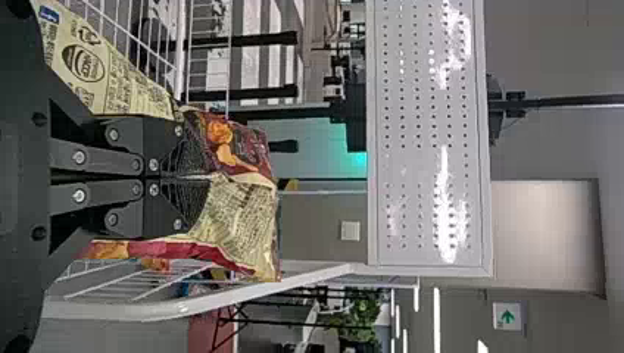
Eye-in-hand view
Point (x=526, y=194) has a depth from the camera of 2.0 m.
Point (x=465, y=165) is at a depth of 0.5 m.
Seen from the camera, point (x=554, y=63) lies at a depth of 2.4 m.
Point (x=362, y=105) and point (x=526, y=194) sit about 1.3 m from each other.
